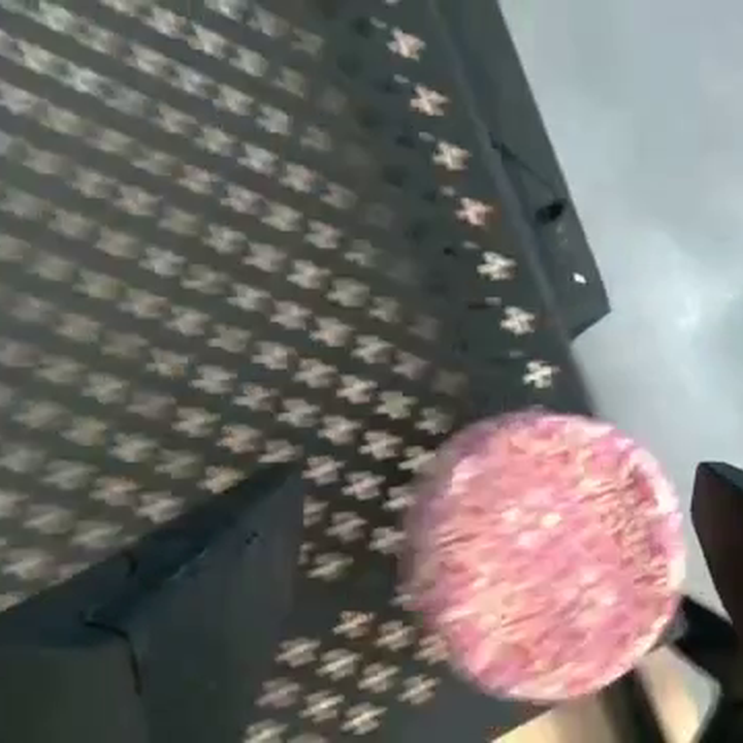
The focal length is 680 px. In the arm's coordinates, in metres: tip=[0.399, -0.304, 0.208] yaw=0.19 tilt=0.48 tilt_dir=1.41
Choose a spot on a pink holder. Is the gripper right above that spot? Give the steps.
Pink holder: at (543, 552)
Where the gripper would land: (468, 475)
Error right in the image ≈ 0.016 m
Error up in the image ≈ -0.016 m
Image right, in the arm's axes = (cos(yaw), sin(yaw)) = (cos(0.19), sin(0.19)) = (0.982, 0.189)
Image up, in the arm's axes = (-sin(yaw), cos(yaw)) = (-0.189, 0.982)
Move = error right × image right + error up × image up = 0.016 × (0.982, 0.189) + (-0.016) × (-0.189, 0.982) = (0.019, -0.013) m
New position = tip + move = (0.399, -0.304) + (0.019, -0.013) = (0.418, -0.317) m
Length of the move = √(0.019² + (-0.013)²) = 0.023 m
Lined up (within 0.02 m)? 0.023 ≥ 0.02, so no
